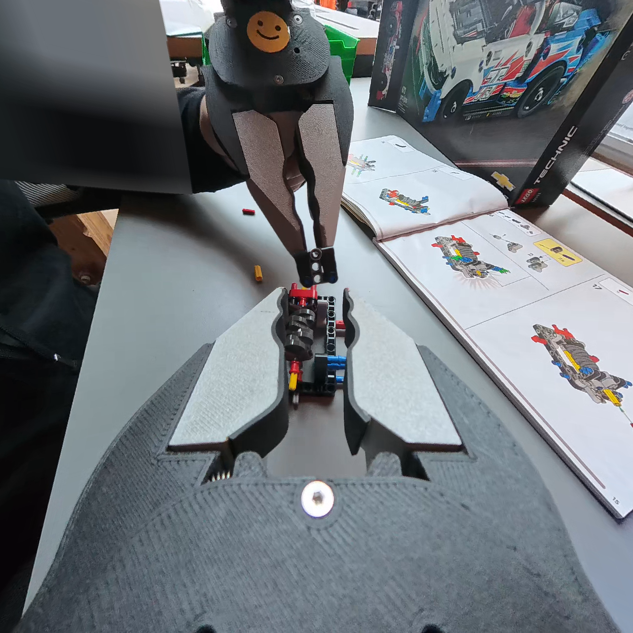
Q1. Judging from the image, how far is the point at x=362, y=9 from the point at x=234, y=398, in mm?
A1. 4324

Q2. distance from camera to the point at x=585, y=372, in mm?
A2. 201

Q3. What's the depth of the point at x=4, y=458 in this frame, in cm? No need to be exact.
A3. 18

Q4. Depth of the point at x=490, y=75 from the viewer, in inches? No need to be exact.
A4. 13

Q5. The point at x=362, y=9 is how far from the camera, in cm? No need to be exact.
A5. 283

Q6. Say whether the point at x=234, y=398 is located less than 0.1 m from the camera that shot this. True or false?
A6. True.

